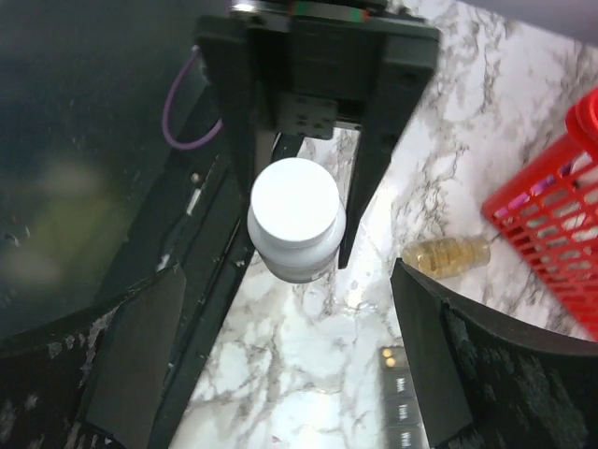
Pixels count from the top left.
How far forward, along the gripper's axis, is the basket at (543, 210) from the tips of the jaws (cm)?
roughly 17.1 cm
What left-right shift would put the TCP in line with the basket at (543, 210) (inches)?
right: 10.1 in
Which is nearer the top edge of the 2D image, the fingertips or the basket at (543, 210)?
the basket at (543, 210)
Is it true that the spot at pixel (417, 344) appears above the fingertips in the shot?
no
